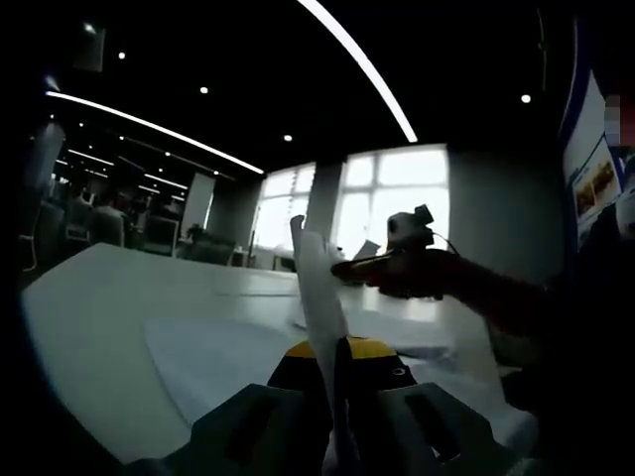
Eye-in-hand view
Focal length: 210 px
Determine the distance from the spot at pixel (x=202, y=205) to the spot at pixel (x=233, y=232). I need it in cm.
Around 125.0 centimeters.

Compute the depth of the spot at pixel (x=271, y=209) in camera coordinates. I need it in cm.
Around 437.0 centimeters.

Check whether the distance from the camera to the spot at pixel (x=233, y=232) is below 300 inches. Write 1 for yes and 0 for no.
1

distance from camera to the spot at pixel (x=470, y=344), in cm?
Around 31.4 centimeters.

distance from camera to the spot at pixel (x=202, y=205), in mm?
Around 4950 millimeters.

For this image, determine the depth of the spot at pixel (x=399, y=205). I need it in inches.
Around 107.0 inches.

